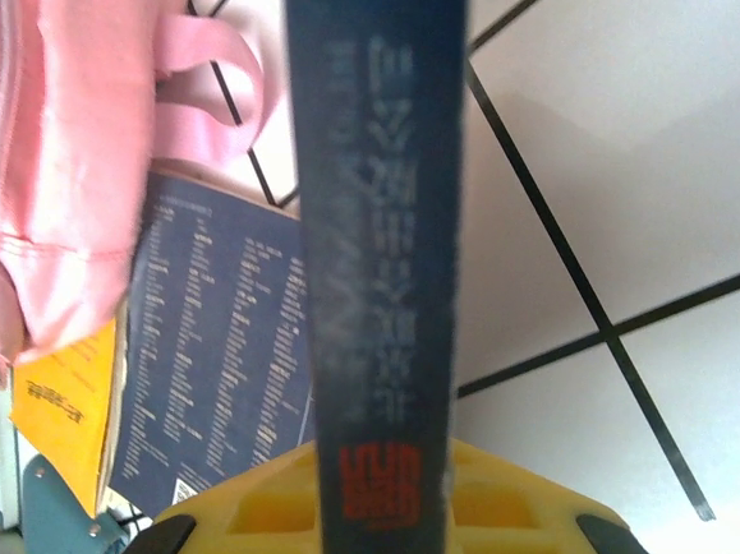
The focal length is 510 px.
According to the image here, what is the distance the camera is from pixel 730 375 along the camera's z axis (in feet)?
0.427

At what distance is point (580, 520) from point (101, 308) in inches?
10.15

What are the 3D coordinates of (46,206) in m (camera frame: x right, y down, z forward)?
(-0.137, -0.030, 0.213)

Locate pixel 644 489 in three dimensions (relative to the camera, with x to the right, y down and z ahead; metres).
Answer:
(0.079, 0.061, 0.144)

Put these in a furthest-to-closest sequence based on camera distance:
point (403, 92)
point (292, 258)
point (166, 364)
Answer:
point (166, 364) > point (292, 258) > point (403, 92)

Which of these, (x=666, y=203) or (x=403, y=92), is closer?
(x=403, y=92)

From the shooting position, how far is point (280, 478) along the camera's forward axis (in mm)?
73

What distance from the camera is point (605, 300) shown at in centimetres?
14.6

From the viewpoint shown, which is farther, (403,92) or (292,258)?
(292,258)

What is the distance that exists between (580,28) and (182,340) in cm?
21.0

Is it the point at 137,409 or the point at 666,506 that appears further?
the point at 137,409

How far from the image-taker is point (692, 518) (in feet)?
0.450

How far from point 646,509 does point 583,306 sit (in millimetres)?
61

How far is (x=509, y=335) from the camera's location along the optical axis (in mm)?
163

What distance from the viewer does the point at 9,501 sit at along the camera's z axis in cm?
40.5

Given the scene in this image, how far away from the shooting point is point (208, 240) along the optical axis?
23.1cm

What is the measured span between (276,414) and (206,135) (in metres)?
0.130

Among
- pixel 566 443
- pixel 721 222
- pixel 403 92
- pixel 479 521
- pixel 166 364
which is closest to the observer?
pixel 403 92

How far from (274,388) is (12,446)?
324 mm

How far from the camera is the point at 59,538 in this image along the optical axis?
32.7 cm

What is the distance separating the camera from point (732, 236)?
12.8 centimetres

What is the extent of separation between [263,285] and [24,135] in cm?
11.5

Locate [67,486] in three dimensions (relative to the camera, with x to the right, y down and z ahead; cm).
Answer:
(-19.8, 13.7, 32.7)
